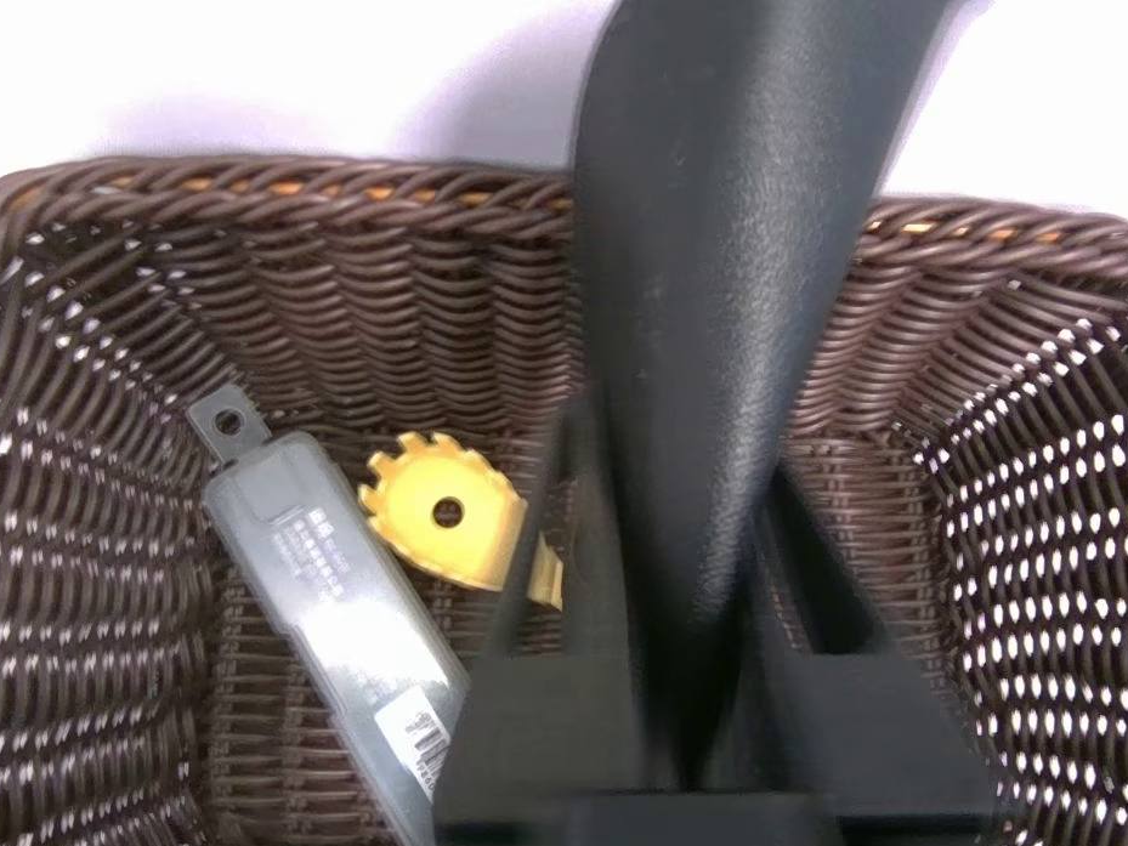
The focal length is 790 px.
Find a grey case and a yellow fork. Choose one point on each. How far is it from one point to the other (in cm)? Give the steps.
Grey case: at (335, 583), depth ≈ 22.2 cm
Yellow fork: at (449, 526), depth ≈ 24.4 cm
Gap in the image plane ≈ 3.2 cm
Depth gap = 24.4 − 22.2 = 2.2 cm
Straight-line distance = √(gap in the image plane² + depth gap²) = √(3.2² + 2.2²) = 3.9 cm
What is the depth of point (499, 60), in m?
0.15
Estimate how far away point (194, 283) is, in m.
0.19
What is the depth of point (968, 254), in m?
0.19
